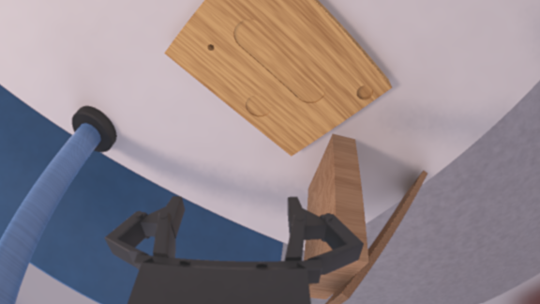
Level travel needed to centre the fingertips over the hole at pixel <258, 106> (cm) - 6.4 centimeters
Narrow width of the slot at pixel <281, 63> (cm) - 3.6 centimeters
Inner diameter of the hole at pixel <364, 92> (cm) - 2.0 centimeters
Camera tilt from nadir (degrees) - 43°
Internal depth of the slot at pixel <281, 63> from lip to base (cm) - 0.3 centimeters
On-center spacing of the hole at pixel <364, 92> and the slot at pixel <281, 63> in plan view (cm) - 10.2 centimeters
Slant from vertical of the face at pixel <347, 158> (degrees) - 0°
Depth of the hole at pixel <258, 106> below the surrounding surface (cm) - 0.3 centimeters
